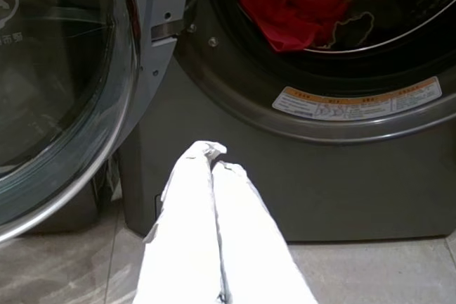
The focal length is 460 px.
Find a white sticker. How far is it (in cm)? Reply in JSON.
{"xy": [306, 105], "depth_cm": 66.4}
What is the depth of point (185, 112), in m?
0.642
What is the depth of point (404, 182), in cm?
75.3
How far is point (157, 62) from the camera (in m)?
0.505
